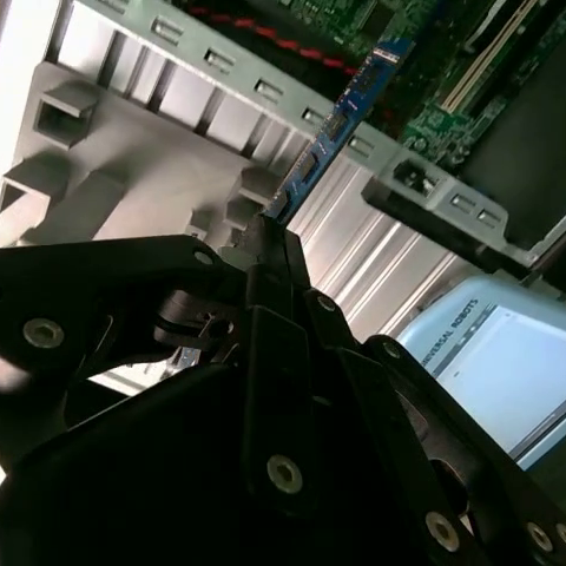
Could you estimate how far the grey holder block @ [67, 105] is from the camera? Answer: ~30.9cm
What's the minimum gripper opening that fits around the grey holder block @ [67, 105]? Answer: ~3.8cm
